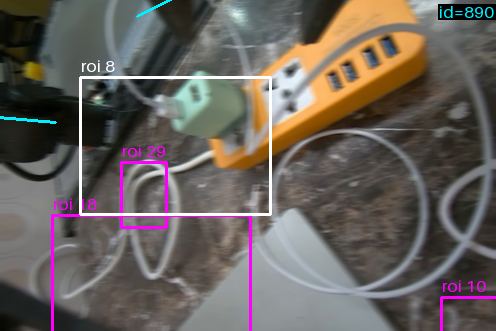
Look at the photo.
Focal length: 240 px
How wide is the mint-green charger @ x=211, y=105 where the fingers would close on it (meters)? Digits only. 0.053
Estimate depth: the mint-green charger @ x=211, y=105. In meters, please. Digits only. 0.151
